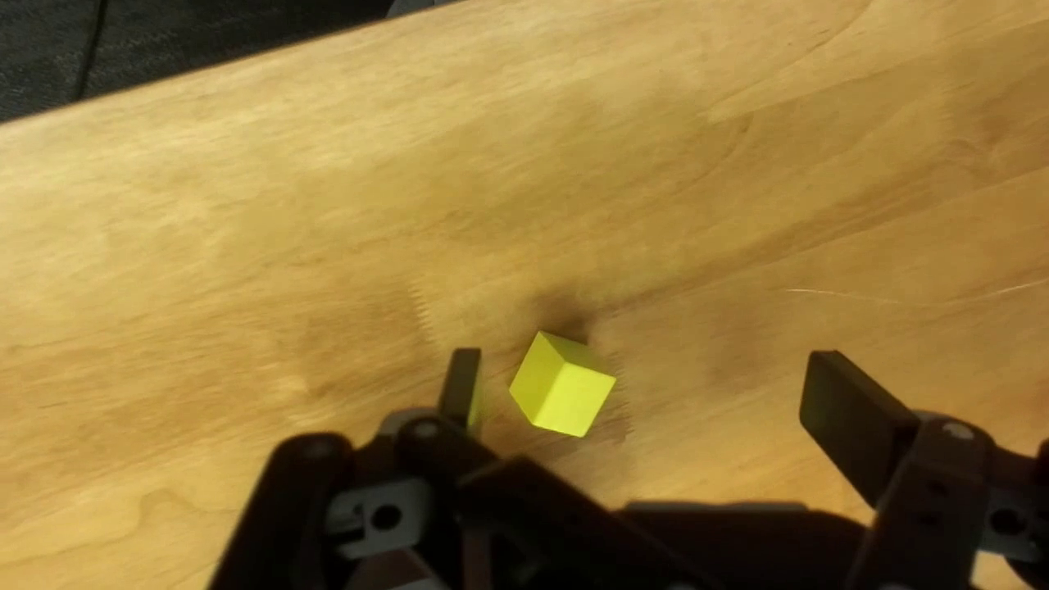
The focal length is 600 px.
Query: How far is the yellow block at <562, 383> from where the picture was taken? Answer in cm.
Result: Roughly 25.9 centimetres.
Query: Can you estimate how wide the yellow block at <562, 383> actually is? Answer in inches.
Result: I'd put it at 1.6 inches.
